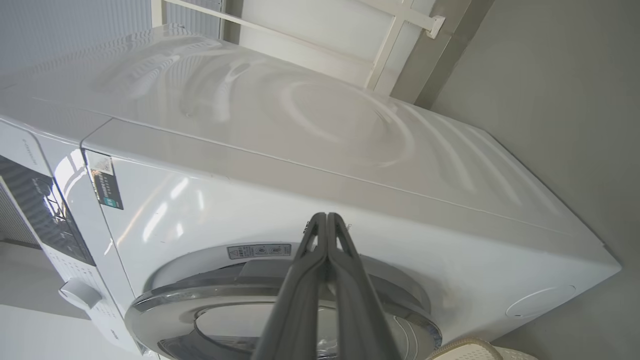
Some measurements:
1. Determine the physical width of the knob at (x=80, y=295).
35 millimetres
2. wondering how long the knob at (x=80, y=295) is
53 millimetres
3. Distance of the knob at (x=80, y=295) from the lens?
349 millimetres
